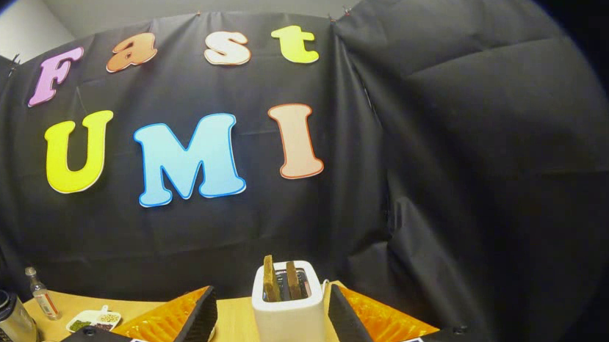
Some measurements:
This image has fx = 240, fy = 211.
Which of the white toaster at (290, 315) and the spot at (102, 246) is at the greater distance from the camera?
the spot at (102, 246)
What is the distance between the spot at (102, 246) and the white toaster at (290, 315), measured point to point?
68.0 cm
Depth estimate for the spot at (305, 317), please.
31.0 cm
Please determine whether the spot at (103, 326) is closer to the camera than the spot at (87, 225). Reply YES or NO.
YES
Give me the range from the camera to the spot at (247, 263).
70.9 cm
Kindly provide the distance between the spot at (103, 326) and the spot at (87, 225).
39.3 cm
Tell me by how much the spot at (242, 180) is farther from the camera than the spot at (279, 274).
33.2 cm
